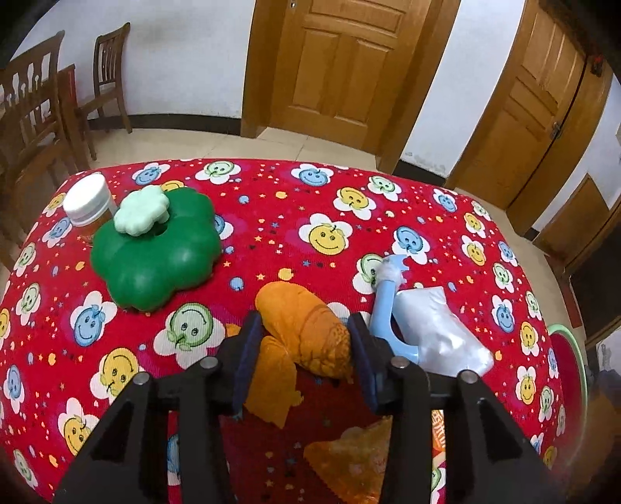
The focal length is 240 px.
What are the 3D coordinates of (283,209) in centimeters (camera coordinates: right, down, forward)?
(-1.9, -3.5, 17.9)

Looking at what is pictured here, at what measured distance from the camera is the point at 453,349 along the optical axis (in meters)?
0.089

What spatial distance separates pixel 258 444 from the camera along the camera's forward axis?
8.5 centimetres

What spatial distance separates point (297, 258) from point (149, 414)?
0.404 feet

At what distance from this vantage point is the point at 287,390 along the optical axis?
9.7 cm

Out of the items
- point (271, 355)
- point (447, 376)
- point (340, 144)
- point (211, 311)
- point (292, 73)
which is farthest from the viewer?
point (340, 144)

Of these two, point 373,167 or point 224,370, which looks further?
point 373,167

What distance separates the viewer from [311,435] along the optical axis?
3.63 inches

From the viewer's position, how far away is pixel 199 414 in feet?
0.166

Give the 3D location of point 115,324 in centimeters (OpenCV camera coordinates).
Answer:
(-11.4, 4.1, 10.4)

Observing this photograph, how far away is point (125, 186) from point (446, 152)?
1.512m

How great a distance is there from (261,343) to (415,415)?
7.4 cm

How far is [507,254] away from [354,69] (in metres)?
1.391

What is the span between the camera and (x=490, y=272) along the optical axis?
18.8 centimetres

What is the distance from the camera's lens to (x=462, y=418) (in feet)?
0.159

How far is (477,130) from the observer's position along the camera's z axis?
0.976 metres

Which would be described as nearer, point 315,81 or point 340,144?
point 315,81

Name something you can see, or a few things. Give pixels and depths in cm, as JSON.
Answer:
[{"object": "crumpled orange wrapper", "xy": [307, 330], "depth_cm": 10.5}, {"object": "red smiley-print worktop", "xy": [295, 217], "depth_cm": 17.6}]
